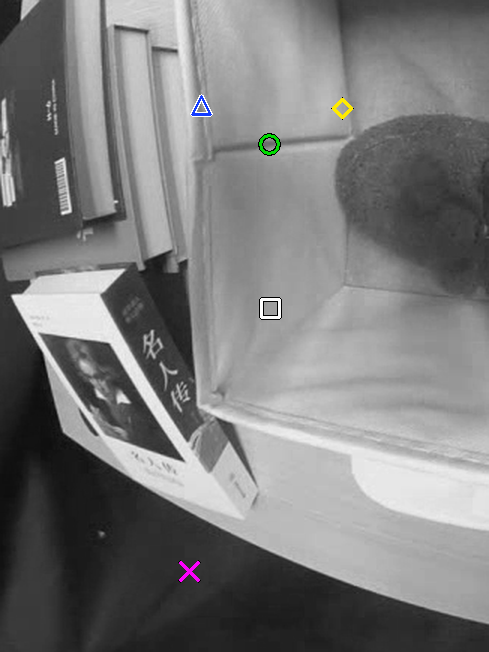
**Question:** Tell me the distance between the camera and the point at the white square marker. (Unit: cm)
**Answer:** 21.6

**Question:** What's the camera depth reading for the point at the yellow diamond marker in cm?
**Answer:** 25.6

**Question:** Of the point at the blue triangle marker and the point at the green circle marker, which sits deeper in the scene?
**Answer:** point at the green circle marker

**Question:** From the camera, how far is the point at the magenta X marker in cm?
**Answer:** 80.9

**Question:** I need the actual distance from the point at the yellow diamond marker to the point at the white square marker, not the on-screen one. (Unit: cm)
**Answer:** 13.2

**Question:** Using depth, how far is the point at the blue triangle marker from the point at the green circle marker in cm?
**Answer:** 4.9

